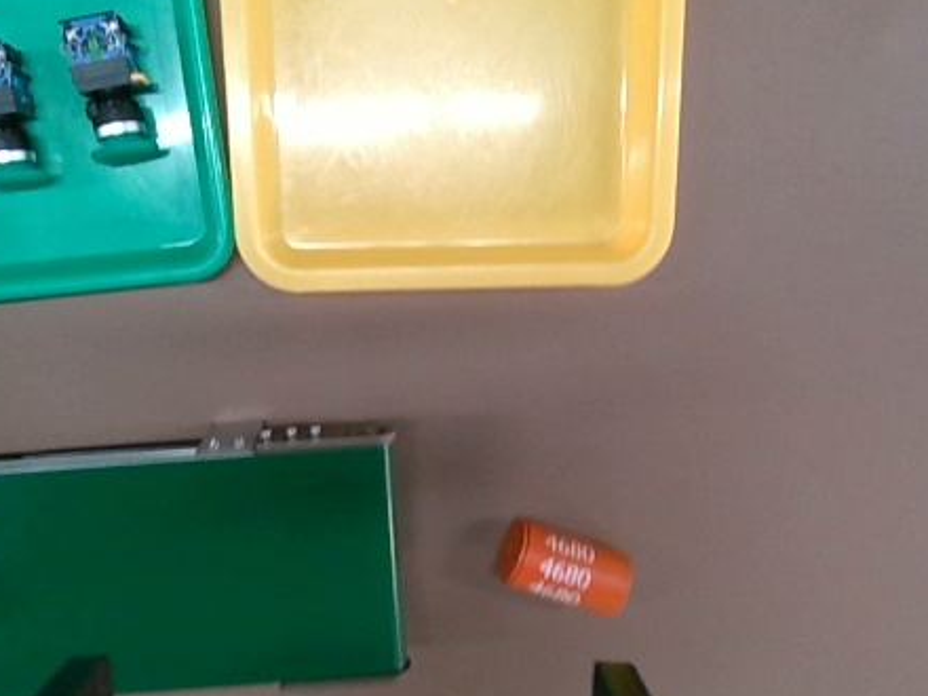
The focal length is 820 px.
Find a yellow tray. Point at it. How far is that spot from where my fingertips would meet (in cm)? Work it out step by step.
Where the fingertips would meet: at (360, 682), depth ≈ 16.4 cm
Yellow tray: at (454, 45), depth ≈ 49.3 cm
Forward = object depth − fingertip depth = 49.3 − 16.4 = 32.9 cm
Right of the fingertips ≈ 3.5 cm
Down from the fingertips ≈ -26.6 cm
Straight-line distance = √(forward² + right² + down²) = √(32.9² + 3.5² + (-26.6)²) = 42.5 cm
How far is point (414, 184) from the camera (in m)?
0.511
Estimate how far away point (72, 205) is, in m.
0.502
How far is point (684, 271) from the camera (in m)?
0.532
